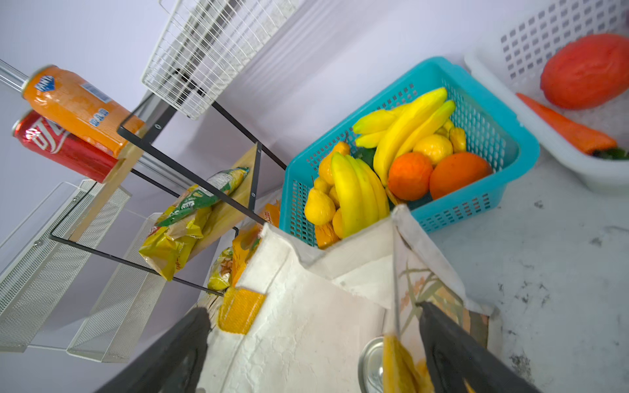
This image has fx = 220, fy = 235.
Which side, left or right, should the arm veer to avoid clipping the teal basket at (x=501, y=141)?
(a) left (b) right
(a)
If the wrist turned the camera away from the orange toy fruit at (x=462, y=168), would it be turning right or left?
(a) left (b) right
(a)
